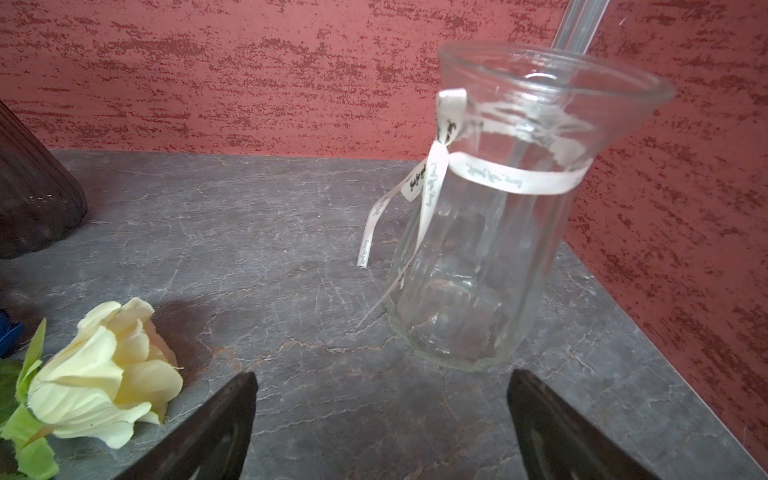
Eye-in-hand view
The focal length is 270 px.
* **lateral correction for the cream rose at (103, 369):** Left.
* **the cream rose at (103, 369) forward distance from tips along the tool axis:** 2.5 cm.
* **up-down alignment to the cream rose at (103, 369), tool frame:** 2.4 cm down.
